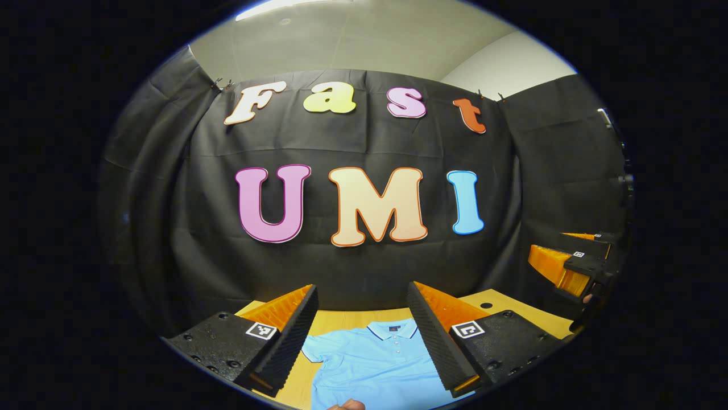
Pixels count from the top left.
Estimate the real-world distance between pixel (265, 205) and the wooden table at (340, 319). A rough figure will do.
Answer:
Around 53 cm
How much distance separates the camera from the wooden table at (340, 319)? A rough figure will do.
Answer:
Around 52 cm
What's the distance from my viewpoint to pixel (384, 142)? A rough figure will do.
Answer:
Around 67 cm
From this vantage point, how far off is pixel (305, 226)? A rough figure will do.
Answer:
Around 59 cm
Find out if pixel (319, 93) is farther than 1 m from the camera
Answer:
Nope
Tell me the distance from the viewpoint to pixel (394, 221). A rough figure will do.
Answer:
Around 61 cm
